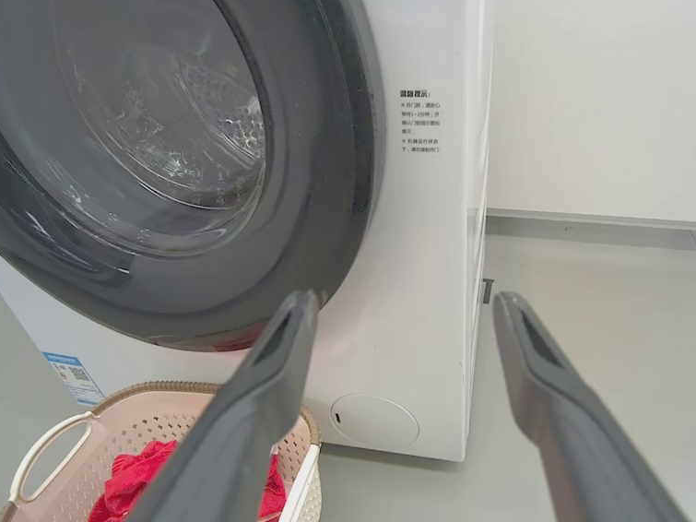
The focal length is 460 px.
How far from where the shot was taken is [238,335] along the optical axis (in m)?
0.434

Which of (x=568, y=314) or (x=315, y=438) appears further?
(x=568, y=314)

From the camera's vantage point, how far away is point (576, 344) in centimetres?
70.9

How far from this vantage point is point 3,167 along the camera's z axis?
0.463 meters

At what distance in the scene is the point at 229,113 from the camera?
40.5 centimetres

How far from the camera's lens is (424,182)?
1.149 feet

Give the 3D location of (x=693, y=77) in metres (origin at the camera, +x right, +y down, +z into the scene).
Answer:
(0.572, -0.306, 0.723)

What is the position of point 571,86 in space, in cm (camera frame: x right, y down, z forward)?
(39.3, -31.1, 80.0)

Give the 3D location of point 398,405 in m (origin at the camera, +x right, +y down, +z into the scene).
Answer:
(0.055, 0.161, 0.496)

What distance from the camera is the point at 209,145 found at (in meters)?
0.433

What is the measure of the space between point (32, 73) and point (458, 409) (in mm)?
525

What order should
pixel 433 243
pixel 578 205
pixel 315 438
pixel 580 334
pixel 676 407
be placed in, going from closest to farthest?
1. pixel 433 243
2. pixel 315 438
3. pixel 676 407
4. pixel 580 334
5. pixel 578 205

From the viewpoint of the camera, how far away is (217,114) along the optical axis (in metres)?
0.411

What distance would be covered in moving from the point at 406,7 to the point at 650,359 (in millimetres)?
646

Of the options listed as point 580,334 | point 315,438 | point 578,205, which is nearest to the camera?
point 315,438

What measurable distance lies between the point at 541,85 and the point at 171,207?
67.7cm

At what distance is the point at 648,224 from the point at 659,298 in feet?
0.596

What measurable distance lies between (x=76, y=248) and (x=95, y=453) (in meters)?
0.232

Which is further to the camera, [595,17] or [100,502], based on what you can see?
[595,17]

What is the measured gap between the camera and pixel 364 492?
0.540 m

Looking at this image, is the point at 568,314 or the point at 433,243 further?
the point at 568,314

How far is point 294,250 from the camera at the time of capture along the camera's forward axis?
365 mm

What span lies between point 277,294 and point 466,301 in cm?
17.3
